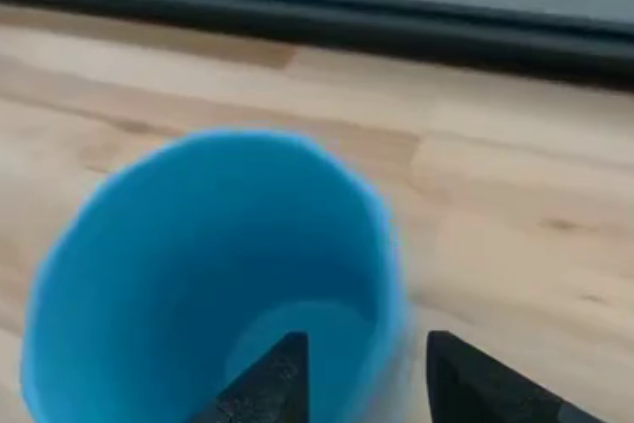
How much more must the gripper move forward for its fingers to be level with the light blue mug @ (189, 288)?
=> About 6.2cm
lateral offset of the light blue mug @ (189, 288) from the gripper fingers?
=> Left by 5.2cm
